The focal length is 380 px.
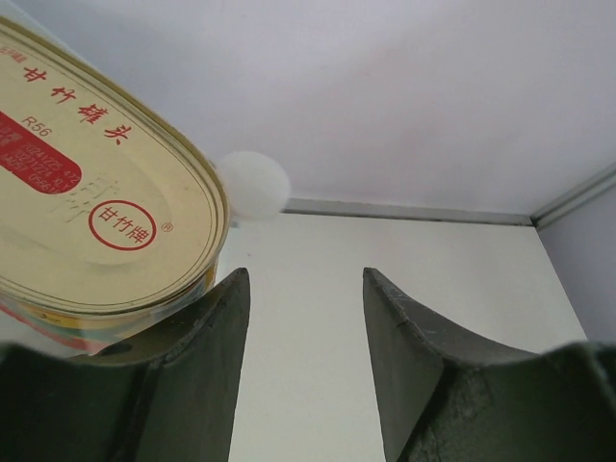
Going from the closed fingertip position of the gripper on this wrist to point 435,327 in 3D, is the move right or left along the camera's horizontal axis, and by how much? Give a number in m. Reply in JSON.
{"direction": "right", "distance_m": 0.031}

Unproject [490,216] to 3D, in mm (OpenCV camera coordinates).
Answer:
(351, -31, 730)

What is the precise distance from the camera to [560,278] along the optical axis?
0.720 meters

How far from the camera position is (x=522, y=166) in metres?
0.611

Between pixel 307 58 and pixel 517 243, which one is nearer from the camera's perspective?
pixel 307 58

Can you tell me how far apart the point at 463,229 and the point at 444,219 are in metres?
0.039

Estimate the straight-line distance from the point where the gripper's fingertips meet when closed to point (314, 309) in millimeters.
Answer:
364

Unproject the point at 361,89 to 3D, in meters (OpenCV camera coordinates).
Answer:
(0.057, -0.159, 0.418)

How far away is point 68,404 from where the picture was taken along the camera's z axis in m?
0.044

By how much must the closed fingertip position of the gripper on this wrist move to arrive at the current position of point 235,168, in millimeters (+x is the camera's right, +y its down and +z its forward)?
(-33, -48, 24)

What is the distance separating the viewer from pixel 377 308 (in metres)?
0.117

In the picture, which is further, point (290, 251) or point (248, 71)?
point (290, 251)

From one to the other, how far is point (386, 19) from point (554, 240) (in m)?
0.633

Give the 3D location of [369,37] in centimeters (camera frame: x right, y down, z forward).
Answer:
(5.6, -18.8, 36.0)

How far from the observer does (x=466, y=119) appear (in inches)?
19.22

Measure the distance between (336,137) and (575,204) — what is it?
53.8 centimetres

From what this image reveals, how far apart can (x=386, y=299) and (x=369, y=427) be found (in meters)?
0.407

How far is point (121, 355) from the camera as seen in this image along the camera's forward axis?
0.224ft

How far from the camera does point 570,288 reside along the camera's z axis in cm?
71.2

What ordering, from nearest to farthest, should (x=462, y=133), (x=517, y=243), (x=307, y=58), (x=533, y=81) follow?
1. (x=307, y=58)
2. (x=533, y=81)
3. (x=462, y=133)
4. (x=517, y=243)

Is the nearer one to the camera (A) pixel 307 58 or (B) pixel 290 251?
(A) pixel 307 58

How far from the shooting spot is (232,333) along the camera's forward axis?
116mm

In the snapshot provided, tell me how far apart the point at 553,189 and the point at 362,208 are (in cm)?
37.7

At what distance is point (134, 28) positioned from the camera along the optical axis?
12.53 inches

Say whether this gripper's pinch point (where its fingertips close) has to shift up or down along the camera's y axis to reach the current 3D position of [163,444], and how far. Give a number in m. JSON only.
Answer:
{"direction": "down", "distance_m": 0.021}

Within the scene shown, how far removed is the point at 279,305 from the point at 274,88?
0.265m

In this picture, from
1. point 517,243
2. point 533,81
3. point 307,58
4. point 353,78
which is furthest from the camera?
point 517,243
